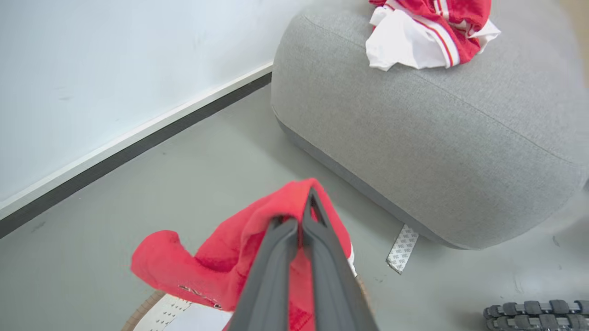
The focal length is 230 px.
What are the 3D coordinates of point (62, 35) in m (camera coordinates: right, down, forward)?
(-0.366, -0.220, 0.324)

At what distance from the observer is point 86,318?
359 millimetres

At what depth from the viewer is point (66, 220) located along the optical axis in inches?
17.62

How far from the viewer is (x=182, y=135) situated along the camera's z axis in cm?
62.6

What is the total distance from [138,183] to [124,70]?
0.250 m

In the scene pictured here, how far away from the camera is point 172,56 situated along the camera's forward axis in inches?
19.00

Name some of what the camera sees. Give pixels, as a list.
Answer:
- bright red soft fabric garment (221,258)

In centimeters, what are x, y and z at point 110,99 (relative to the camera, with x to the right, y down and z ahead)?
(-37.3, -15.3, 43.6)

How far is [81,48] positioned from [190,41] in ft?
0.679

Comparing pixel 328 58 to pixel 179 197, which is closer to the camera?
pixel 328 58

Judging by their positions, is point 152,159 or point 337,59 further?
point 152,159

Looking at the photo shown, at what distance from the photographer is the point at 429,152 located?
332 mm

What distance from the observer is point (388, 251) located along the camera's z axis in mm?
503

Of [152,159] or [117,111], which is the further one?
[152,159]

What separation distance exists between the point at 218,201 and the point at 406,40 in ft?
1.543

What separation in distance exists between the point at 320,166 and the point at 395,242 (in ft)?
0.861

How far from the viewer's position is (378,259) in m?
0.488

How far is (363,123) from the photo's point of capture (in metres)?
0.376
